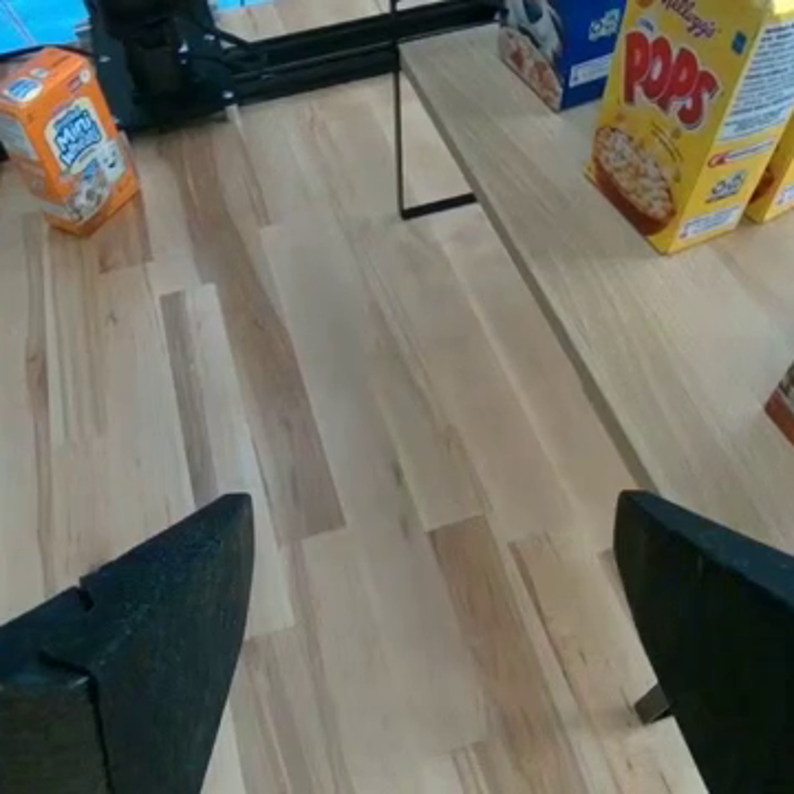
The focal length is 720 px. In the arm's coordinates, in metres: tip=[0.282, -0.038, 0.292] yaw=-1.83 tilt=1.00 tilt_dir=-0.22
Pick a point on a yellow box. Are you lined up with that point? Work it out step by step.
Yellow box: at (717, 56)
Where the gripper would land if lowered vertically: below the image
Offset right in the image ≈ 0.119 m
Offset up in the image ≈ 0.220 m
Image right, in the arm's axes = (cos(yaw), sin(yaw)) = (cos(-1.83), sin(-1.83)) = (-0.256, -0.967)
Image up, in the arm's axes = (-sin(yaw), cos(yaw)) = (0.967, -0.256)
Move = offset right × image right + offset up × image up = 0.119 × (-0.256, -0.967) + 0.220 × (0.967, -0.256) = (0.182, -0.171) m
New position = tip + move = (0.282, -0.038) + (0.182, -0.171) = (0.464, -0.209) m
Length of the move = √(0.182² + (-0.171)²) = 0.250 m
Lined up (within 0.02 m)? 0.250 ≥ 0.02, so no
